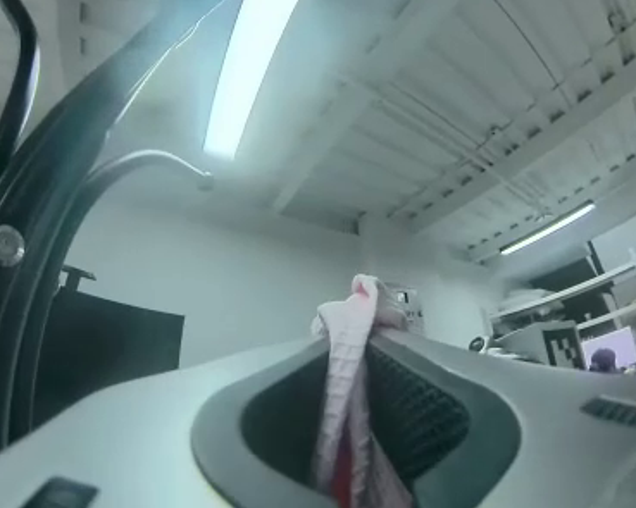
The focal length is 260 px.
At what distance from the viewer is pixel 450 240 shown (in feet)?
10.73

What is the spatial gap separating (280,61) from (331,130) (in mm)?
502

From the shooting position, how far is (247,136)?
66.35 inches

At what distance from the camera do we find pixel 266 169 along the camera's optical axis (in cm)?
200.0

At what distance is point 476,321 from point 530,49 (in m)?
3.01

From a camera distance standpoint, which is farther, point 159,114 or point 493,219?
point 493,219

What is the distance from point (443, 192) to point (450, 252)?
128.3 cm

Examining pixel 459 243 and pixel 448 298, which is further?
pixel 459 243

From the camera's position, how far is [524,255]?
129.86 inches

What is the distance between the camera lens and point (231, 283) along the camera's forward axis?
1.91m

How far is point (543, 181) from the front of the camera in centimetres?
207.5

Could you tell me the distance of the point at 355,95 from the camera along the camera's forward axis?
1.23 metres

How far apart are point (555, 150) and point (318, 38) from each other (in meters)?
1.98

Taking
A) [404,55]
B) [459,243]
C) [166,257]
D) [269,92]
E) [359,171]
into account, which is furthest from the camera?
[459,243]

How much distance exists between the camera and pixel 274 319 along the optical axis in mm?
1963

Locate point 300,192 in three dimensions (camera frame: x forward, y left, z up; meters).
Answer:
(2.291, 0.161, 0.552)

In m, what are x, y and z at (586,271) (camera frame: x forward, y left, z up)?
(3.143, -4.463, -0.533)

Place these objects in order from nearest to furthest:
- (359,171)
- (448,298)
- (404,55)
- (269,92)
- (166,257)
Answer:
(404,55), (269,92), (166,257), (359,171), (448,298)

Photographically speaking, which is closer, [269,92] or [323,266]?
[269,92]

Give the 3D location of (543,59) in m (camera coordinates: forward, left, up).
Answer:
(0.956, -1.385, 1.141)

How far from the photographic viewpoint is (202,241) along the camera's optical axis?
1900 mm

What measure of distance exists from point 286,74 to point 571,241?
4.13m

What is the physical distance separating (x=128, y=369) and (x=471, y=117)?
2508mm
